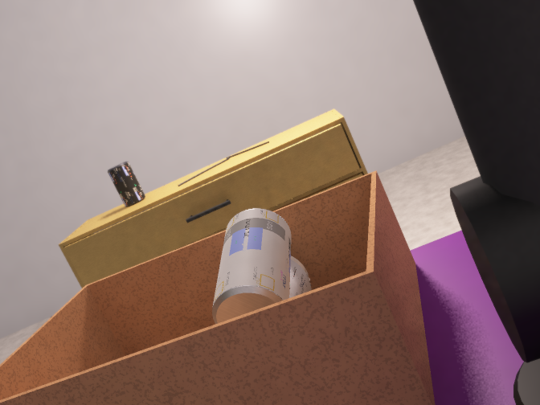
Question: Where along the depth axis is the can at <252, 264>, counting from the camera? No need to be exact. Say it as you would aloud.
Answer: fifty-six centimetres

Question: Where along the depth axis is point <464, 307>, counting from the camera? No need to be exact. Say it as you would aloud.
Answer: sixty centimetres

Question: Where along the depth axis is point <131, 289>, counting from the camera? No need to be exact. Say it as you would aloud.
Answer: eighty-two centimetres

